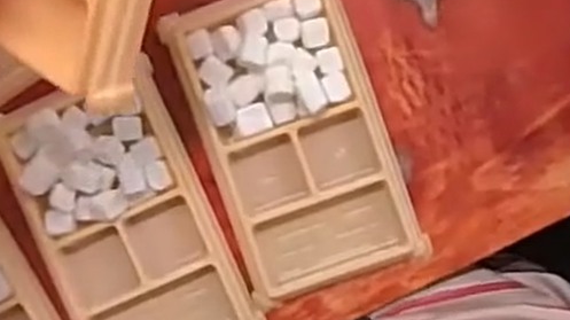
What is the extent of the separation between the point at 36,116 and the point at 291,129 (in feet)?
0.370

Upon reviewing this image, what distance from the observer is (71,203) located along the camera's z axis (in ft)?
1.327

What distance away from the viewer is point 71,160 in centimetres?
40.2

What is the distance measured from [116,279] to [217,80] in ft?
0.332

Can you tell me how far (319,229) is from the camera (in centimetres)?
42.4

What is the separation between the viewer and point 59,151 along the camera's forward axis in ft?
1.314

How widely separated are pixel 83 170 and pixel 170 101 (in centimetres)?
5.0

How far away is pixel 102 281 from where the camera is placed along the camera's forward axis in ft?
1.358

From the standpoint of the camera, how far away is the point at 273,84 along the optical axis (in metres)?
0.400

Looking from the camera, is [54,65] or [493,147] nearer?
[54,65]

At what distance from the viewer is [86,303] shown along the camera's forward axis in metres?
0.410

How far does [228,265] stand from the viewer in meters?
0.413

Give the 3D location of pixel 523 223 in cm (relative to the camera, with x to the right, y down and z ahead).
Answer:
(10.7, 2.8, 42.7)

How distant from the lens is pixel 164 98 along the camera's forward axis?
413 millimetres

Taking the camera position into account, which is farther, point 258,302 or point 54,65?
point 258,302

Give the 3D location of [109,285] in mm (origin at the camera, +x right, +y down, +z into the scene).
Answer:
(-80, 57, 415)

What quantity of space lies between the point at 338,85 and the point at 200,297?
11.5 cm

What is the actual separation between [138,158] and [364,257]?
0.110 m

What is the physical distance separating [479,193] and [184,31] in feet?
0.495

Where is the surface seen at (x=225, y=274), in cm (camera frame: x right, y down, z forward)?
(-2.7, 5.1, 41.2)
